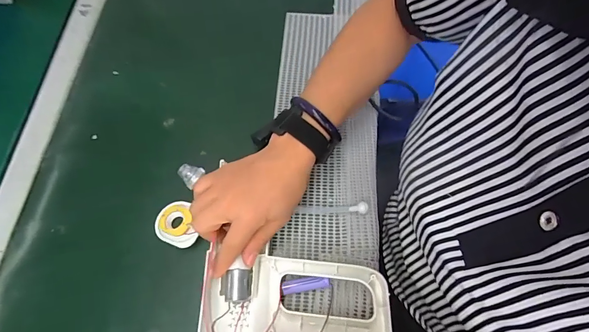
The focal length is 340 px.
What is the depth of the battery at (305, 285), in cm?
36.0
